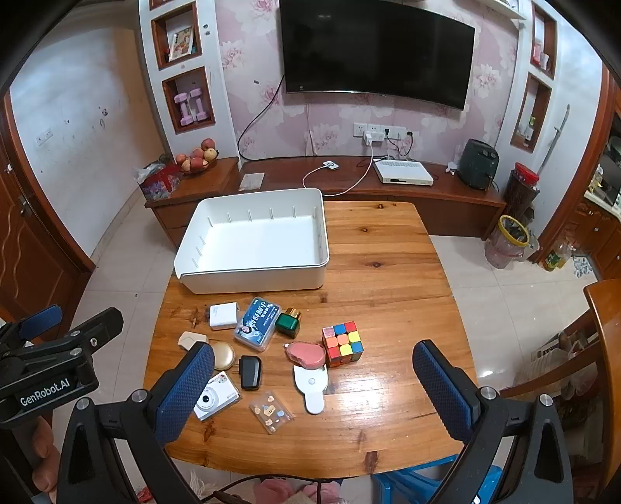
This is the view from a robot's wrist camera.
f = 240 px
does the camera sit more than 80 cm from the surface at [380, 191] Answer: yep
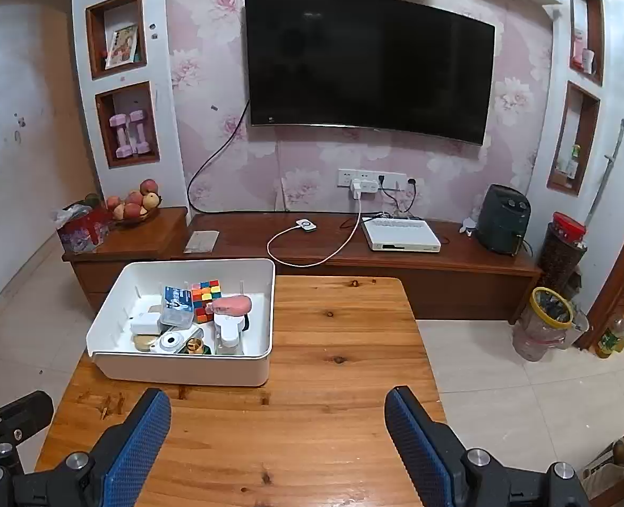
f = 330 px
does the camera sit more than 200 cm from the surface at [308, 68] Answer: nope
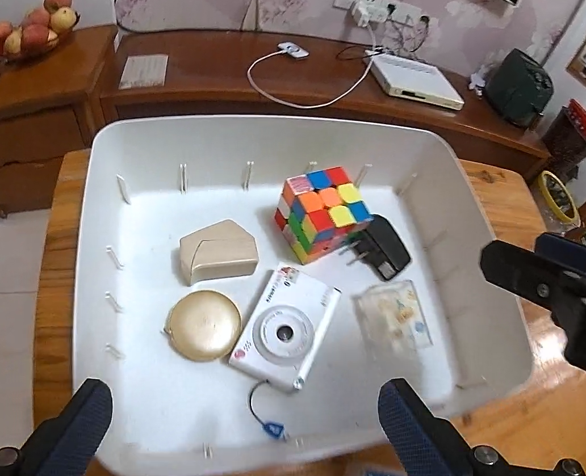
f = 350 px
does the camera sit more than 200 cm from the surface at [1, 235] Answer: nope
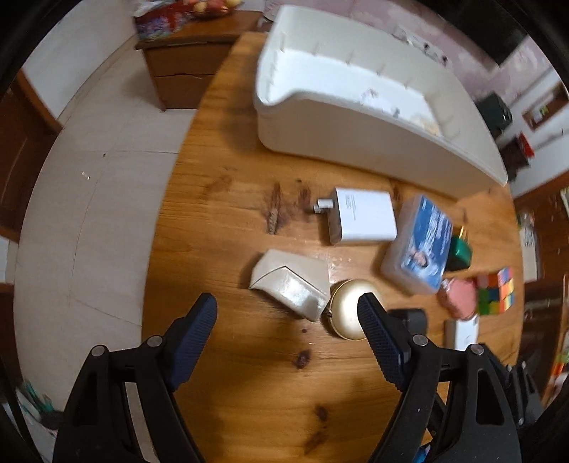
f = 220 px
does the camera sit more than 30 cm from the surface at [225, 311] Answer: nope
